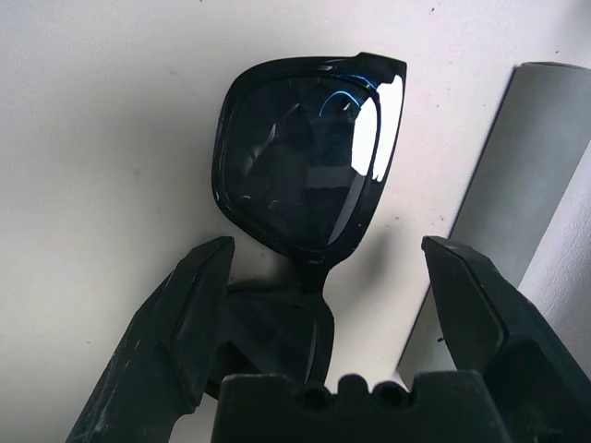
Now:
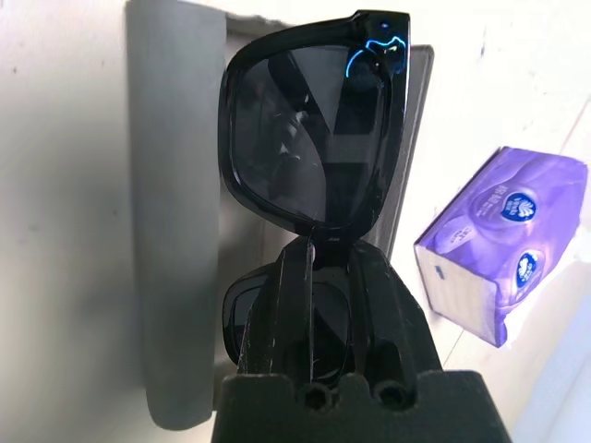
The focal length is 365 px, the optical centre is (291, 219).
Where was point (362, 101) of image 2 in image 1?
moved
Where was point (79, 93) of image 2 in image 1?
[470, 130]
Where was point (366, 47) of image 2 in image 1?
moved
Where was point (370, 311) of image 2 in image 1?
on the gripper
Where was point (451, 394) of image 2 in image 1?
on the gripper
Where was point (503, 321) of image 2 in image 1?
out of view
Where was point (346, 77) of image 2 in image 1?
moved
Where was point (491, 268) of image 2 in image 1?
out of view
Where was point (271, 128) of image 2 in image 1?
moved
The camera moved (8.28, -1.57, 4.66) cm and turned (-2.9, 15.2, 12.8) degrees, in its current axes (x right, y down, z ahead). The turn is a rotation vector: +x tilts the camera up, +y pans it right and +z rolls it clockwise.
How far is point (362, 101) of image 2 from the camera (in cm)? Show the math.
Same point in image 1: it moved, so can't triangulate
Depth by eye ≈ 10.5 cm
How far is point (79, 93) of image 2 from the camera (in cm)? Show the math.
Same point in image 1: (470, 130)
Lens distortion: small
With the camera's turn undone = (470, 130) rotated by (2.9, -15.2, -12.8) degrees = (340, 93)
Disparity in x = 340 − 79 = 261 px
Pixels from centre = 340 − 291 = 49 px
Depth = (focal length × move right − pixels from centre × move ahead) / disparity = (365 × 8.28 − 49 × 4.66) / 261 = (3022.2 − 228.34) / 261 = 2793.86 / 261 = 10.7 cm
